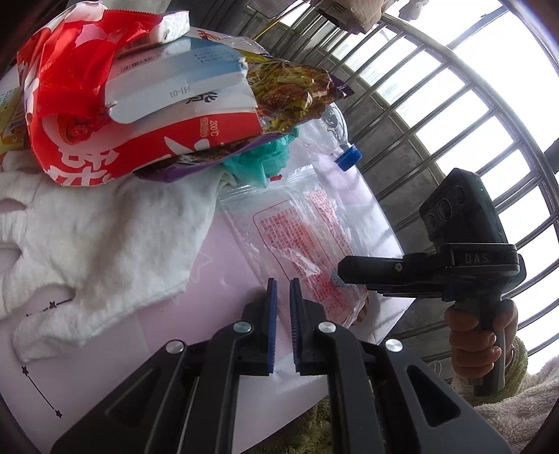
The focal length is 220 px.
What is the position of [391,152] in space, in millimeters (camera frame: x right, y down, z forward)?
(513, -380, 833)

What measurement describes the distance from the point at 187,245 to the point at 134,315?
4.2 centimetres

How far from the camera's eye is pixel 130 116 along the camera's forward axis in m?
0.063

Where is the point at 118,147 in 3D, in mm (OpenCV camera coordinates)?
(-77, -42, 75)

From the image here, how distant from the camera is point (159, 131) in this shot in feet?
0.256

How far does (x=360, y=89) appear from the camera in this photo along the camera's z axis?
841 mm

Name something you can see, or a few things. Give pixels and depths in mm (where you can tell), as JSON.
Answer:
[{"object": "clear plastic bag", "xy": [300, 240]}, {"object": "crumpled teal plastic bag", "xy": [258, 161], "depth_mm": 110}, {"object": "red-and-white carton", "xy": [146, 139], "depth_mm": 77}, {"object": "clear bottle", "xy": [328, 132]}, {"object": "pink tabletop", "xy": [223, 279], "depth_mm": 112}, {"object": "glossy foil wrapper", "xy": [287, 94], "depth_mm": 119}]

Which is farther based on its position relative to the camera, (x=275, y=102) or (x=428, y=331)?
(x=428, y=331)

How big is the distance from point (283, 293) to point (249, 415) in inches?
3.05

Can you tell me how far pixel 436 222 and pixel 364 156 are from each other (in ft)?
2.943

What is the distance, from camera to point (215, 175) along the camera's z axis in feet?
0.408

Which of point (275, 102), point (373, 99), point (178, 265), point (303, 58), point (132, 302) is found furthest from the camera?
point (303, 58)

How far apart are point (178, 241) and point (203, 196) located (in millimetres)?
34

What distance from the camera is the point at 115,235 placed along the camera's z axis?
77mm

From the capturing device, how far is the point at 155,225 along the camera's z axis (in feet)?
0.286

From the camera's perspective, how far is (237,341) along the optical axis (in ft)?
0.225

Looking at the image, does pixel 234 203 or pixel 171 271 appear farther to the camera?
pixel 234 203

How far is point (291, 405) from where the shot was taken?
0.313 ft
